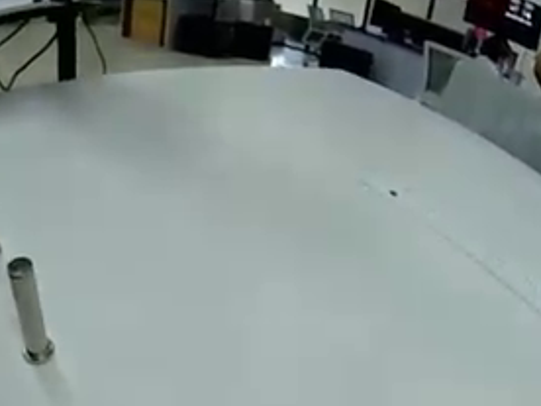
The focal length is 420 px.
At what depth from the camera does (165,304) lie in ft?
0.742

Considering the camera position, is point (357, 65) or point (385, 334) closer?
point (385, 334)

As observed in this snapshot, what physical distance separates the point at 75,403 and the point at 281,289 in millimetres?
146

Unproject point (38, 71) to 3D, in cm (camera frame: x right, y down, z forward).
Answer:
(-195.9, -127.8, 319.8)

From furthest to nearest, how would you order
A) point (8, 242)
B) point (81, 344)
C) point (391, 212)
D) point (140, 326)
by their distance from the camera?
point (391, 212) > point (8, 242) > point (140, 326) > point (81, 344)

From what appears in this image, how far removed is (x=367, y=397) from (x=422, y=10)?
6.132 metres

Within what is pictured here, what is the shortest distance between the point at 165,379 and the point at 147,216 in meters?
0.146

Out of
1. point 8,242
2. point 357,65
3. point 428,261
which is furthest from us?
point 357,65

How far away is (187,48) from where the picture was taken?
4977mm

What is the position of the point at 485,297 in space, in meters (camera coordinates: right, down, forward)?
(0.189, 0.068, 0.318)

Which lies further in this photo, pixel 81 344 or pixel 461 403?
pixel 461 403

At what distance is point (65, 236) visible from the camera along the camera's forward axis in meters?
0.259

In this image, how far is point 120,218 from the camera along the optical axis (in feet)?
0.955

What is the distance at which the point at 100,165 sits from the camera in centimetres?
35.9

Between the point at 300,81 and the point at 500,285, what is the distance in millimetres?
628

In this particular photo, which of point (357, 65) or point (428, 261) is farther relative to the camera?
point (357, 65)

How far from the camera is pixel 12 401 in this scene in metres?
0.146

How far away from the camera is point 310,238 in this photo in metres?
0.324

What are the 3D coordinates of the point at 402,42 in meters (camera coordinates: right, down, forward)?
(1.764, -2.058, 4.857)

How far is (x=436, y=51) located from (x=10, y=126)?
2403mm

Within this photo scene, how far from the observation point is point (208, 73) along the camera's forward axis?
759 mm

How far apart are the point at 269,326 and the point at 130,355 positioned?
81 millimetres

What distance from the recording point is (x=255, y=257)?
11.25 inches
